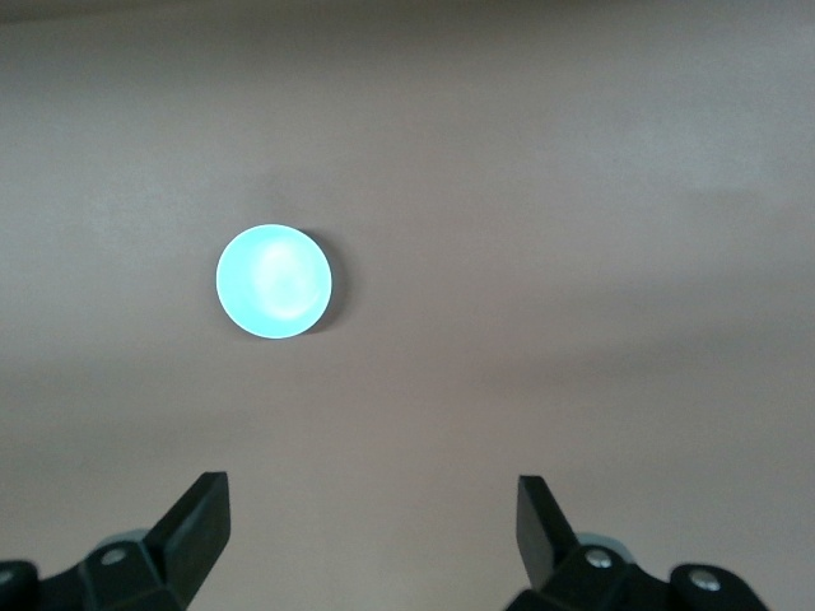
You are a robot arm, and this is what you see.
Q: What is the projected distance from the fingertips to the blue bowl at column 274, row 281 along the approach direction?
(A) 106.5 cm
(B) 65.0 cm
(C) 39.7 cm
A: (C)
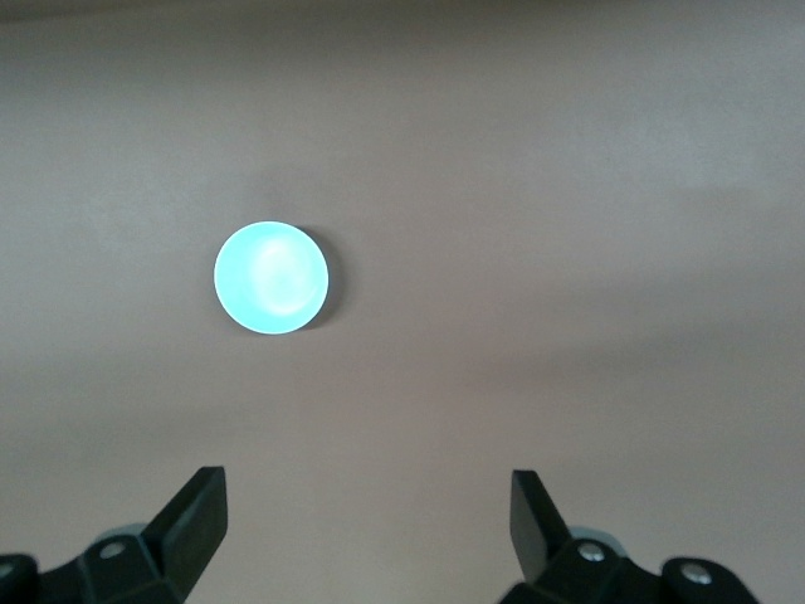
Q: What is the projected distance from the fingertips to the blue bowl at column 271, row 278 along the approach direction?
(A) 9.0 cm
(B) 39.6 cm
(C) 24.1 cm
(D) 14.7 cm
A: (B)
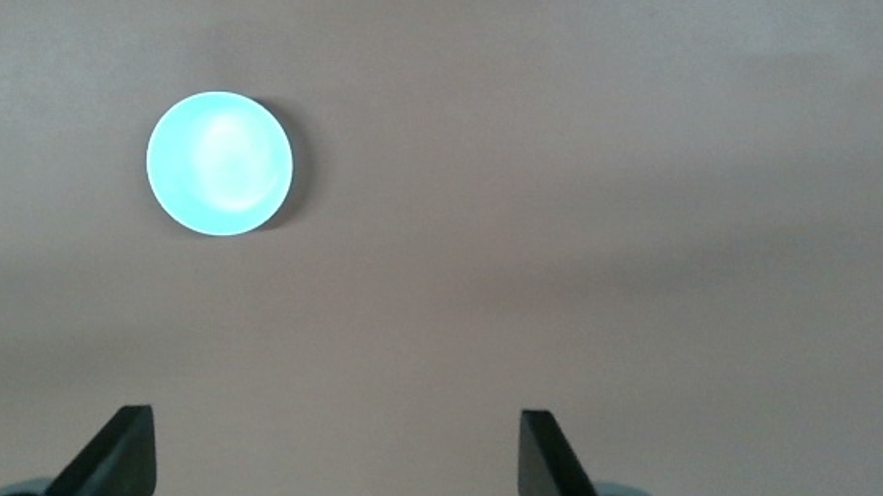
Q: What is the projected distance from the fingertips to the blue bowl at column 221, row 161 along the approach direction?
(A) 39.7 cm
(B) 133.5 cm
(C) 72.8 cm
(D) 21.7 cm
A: (A)
